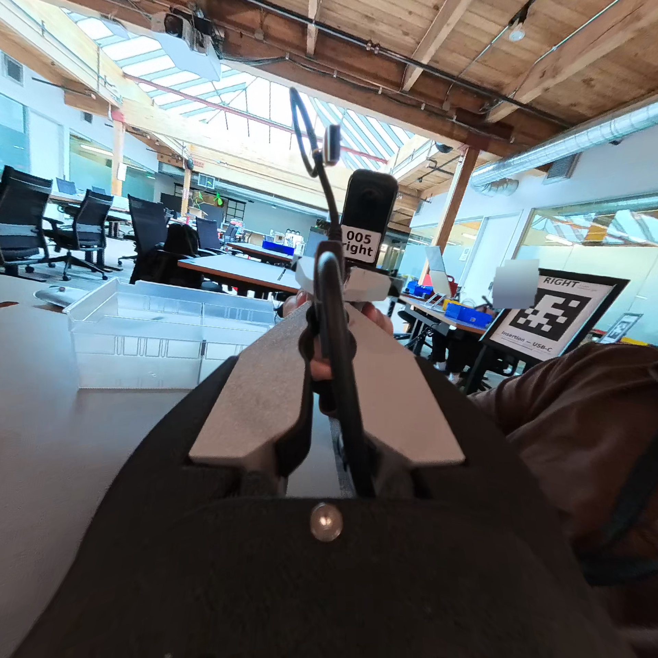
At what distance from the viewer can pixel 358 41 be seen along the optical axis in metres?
2.843

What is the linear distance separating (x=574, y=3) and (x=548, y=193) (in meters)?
2.070

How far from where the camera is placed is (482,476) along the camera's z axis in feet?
0.199

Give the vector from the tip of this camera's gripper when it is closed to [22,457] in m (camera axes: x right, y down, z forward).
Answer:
(-0.267, 0.127, 0.088)

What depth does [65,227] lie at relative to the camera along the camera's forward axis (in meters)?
2.990

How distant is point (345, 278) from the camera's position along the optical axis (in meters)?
0.144

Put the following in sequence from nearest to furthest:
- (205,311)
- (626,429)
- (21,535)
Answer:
(21,535) < (626,429) < (205,311)

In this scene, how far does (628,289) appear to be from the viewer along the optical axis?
124.21 inches

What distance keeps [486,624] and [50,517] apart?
296 mm

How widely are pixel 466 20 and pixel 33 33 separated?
6.113 meters

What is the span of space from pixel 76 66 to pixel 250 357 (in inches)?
300.71

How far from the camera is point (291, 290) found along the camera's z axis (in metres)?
1.765

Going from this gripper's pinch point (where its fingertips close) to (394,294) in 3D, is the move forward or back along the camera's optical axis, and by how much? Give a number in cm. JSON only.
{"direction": "forward", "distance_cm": 5.8}

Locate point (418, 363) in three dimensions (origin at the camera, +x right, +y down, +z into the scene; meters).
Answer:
(0.030, 0.012, 0.091)

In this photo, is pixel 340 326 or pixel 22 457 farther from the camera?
pixel 22 457

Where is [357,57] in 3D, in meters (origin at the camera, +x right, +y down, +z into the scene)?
(0.344, -3.307, 3.357)

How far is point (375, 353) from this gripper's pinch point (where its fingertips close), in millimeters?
63

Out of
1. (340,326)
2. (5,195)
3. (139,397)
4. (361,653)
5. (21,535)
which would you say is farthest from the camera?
(5,195)

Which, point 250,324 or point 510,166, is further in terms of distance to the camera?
point 510,166

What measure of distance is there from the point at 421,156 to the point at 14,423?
5.945 m

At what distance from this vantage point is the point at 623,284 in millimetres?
729

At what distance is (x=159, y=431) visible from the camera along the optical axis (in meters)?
0.070

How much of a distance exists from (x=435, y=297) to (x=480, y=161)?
323.7 cm

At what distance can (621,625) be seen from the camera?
19.7cm

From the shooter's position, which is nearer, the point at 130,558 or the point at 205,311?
the point at 130,558

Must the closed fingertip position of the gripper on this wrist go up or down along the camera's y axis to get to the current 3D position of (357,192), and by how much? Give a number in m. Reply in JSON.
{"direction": "up", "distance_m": 0.107}

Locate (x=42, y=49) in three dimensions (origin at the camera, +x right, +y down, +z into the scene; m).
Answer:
(-4.415, -4.309, 4.257)
